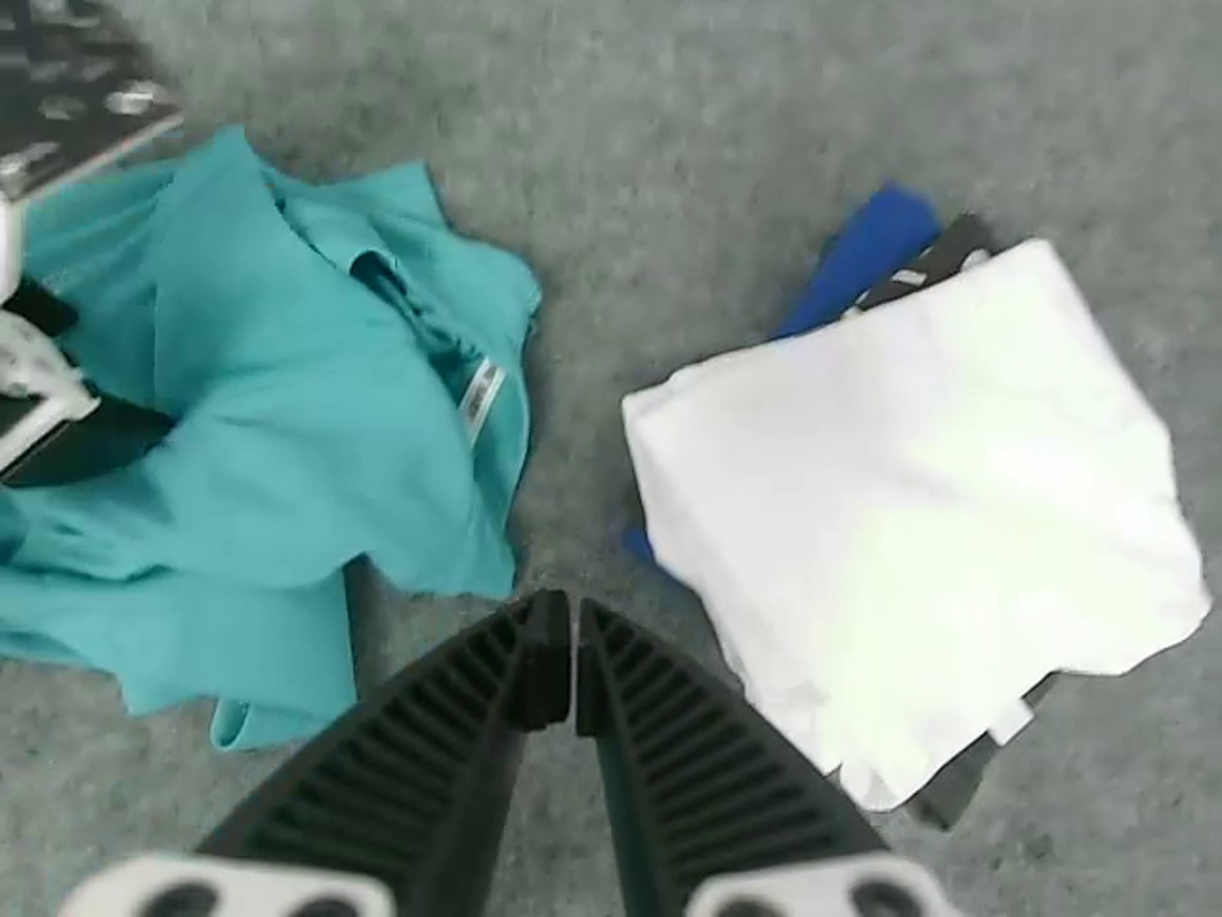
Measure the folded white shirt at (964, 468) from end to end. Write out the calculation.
Real span ≈ 16.8 cm
Opposite edges: (726, 658), (1112, 352)
Span in pixels = sqrt((1112 - 726)^2 + (658 - 352)^2) = 493 px
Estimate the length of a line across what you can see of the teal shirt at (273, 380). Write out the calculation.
Real span ≈ 18.6 cm
Opposite edges: (234, 750), (295, 178)
Span in pixels = sqrt((295 - 234)^2 + (750 - 178)^2) = 575 px
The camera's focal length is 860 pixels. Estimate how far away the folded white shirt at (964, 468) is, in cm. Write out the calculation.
Distance from the camera = focal length * real span / span in pixels = 860 * 16.8 / 493 = 29.3 cm
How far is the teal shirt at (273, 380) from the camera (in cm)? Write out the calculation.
Distance from the camera = focal length * real span / span in pixels = 860 * 18.6 / 575 = 27.8 cm
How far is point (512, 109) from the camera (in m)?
0.315
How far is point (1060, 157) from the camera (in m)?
0.362
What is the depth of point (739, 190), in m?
0.331
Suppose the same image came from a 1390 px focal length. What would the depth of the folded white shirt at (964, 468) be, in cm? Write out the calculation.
Distance from the camera = focal length * real span / span in pixels = 1390 * 16.8 / 493 = 47.4 cm
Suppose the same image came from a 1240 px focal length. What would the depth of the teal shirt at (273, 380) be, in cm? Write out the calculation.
Distance from the camera = focal length * real span / span in pixels = 1240 * 18.6 / 575 = 40.1 cm
